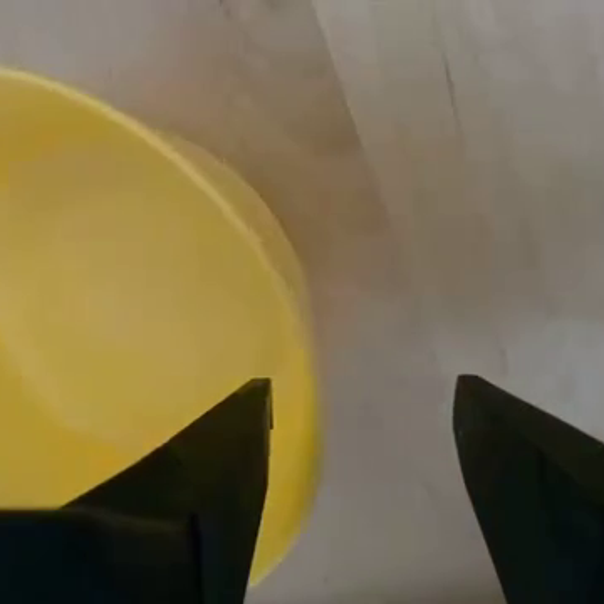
Report the horizontal and vertical correction that brings the gripper in line with the glossy yellow round mini bowl at x=37, y=284. [m] Answer in JSON. Use signs: + is right and down.
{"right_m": -0.084, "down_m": -0.009}
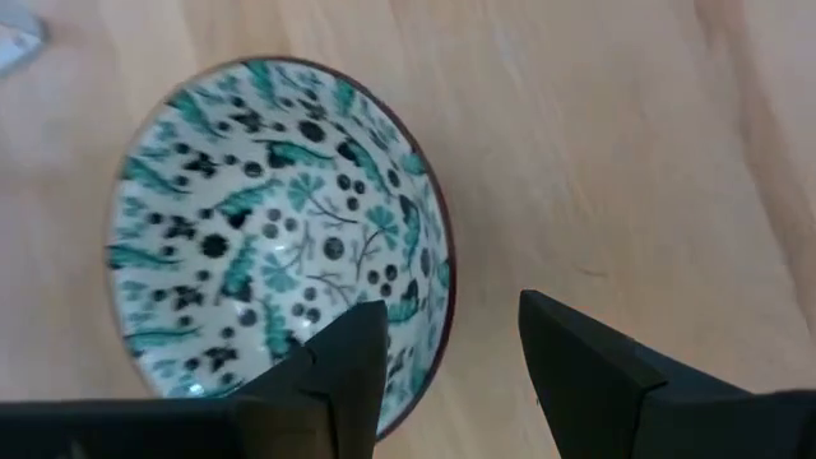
Report the horizontal and vertical correction that brings the gripper in line with the speckled bowl at x=278, y=216. [m] Answer in JSON. Count right and down as positive.
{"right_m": -0.063, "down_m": -0.006}
